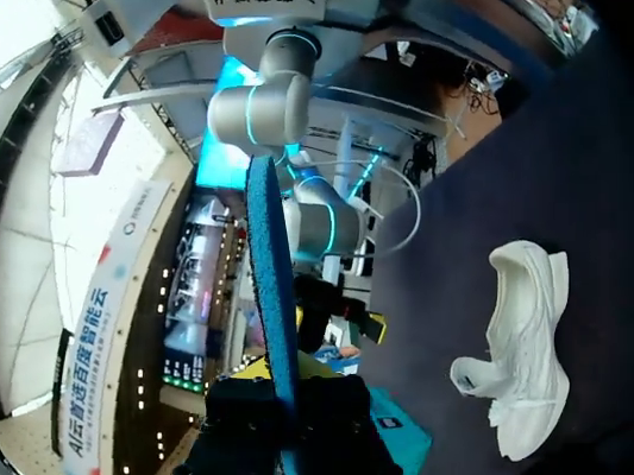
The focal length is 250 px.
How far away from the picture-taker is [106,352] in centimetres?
429.1

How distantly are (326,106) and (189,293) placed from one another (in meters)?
6.21

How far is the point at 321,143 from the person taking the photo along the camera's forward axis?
12.624 ft

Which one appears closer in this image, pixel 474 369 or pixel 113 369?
pixel 474 369

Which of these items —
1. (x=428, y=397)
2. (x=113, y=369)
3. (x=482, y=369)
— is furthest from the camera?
(x=113, y=369)

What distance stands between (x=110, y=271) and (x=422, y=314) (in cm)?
704.6

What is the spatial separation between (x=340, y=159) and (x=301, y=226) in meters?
2.36

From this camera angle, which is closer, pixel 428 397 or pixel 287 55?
pixel 287 55

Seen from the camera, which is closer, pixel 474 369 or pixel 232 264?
pixel 474 369

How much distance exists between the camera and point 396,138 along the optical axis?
2.72 meters

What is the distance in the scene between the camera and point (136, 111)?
388.1 cm

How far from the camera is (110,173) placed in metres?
4.51

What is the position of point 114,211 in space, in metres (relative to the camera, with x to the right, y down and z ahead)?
(-5.162, -0.778, 4.936)

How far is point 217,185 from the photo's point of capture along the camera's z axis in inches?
60.50

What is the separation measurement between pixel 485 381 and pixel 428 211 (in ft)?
1.75

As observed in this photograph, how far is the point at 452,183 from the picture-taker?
1.802 feet

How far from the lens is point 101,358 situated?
4.20 metres

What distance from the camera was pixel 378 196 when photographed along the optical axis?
12.059ft

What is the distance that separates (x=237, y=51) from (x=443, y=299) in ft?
2.62

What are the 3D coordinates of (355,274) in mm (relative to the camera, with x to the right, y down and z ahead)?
(488, 471, 3156)

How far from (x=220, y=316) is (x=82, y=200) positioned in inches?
197.03

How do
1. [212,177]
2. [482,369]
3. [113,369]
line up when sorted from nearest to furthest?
[482,369] < [212,177] < [113,369]

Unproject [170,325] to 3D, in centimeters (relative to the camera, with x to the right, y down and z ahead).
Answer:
(-414.5, 250.1, 597.8)
